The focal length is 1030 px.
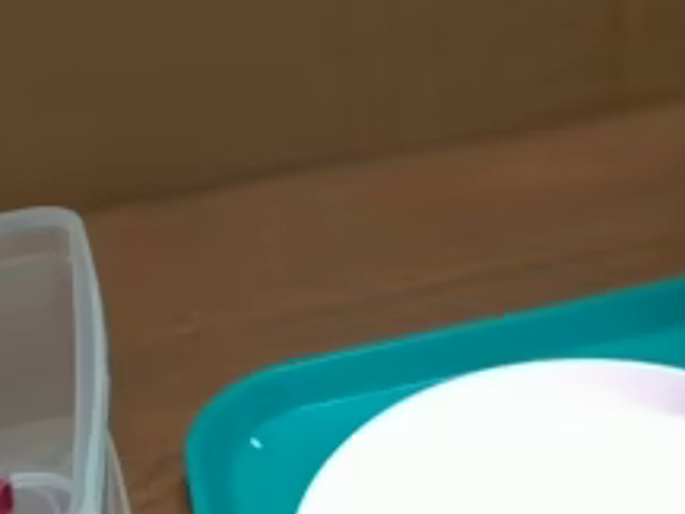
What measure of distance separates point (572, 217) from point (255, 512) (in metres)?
0.259

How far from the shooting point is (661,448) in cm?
35.4

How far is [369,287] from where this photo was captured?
1.619 ft

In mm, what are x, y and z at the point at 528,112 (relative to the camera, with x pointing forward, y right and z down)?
(642, 113, -88)

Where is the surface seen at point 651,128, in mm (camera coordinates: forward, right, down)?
(629, 185, -77)

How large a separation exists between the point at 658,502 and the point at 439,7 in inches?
13.65

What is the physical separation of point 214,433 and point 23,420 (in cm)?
7.1

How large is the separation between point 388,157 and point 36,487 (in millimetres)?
330

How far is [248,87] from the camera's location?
1.951 feet

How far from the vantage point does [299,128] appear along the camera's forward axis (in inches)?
24.12

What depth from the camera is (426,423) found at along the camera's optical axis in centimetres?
36.1

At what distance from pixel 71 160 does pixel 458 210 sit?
0.223 m

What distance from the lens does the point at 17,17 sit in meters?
0.549

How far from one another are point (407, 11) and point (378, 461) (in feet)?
1.069

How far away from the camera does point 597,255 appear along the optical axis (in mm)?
499

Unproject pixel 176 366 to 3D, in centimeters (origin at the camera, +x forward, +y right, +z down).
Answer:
(44.6, -7.3, 4.8)

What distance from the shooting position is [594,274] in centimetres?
48.4

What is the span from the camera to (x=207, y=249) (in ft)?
1.782
